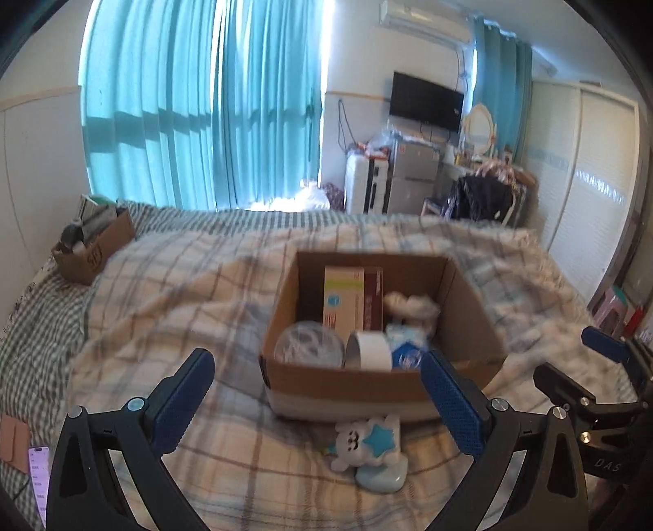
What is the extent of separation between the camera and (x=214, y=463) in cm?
14.4

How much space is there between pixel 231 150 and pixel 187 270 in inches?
80.65

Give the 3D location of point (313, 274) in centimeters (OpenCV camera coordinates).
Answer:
(-0.5, -0.7, 33.8)

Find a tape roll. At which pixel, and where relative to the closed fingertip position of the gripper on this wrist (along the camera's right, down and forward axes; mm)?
[369, 349], offset (49, 30, 90)

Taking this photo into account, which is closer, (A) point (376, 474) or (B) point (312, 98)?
(A) point (376, 474)

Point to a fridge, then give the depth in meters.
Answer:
[412,176], 1.779 meters

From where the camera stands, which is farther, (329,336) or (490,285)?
(490,285)

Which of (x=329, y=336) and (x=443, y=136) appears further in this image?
(x=443, y=136)

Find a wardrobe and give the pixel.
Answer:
[592, 163]

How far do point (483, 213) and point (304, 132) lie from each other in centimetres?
164.1

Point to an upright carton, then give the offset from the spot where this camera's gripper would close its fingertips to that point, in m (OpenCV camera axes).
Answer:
(345, 300), offset (0.035, -0.009, 0.171)

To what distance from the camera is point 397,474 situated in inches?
6.73

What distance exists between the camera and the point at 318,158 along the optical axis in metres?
2.08

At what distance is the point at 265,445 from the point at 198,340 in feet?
0.46

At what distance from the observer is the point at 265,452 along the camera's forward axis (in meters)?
0.17

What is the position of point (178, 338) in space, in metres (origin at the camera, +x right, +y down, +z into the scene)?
(-0.158, 0.067, 0.249)

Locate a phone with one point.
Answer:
[39,474]

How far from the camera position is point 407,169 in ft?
5.72

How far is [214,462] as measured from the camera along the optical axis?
14.5 cm

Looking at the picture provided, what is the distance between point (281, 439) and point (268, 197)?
2355 mm

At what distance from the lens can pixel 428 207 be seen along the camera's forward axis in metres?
1.54

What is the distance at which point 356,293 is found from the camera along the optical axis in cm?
30.4

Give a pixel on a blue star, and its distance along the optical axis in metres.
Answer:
(382, 439), 0.177 metres
